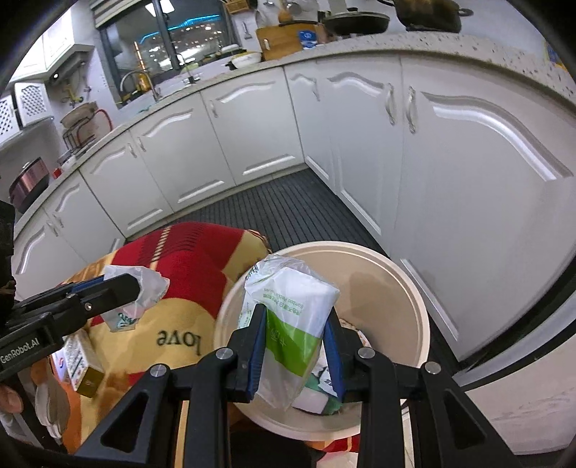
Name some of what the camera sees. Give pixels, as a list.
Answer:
- small carton (81, 364)

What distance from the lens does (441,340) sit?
52.0 cm

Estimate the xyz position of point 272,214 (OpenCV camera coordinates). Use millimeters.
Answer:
(-90, -214, 1155)

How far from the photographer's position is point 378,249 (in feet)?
2.746

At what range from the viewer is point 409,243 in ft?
1.941

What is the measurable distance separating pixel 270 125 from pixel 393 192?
0.902 metres

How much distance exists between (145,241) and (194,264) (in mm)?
141

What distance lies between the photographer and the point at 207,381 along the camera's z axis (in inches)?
2.46

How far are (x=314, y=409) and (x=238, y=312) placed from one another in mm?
233

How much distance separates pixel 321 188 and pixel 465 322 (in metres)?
0.995

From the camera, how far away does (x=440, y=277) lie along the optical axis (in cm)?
49.1

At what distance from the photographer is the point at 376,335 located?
377 mm

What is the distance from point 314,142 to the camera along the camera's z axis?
41.09 inches

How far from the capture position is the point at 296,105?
102.4 cm

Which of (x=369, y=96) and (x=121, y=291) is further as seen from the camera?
(x=369, y=96)

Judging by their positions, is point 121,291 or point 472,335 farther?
point 472,335

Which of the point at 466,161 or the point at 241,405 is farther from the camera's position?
the point at 466,161

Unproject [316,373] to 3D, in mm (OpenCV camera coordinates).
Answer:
(51, 224, 375)
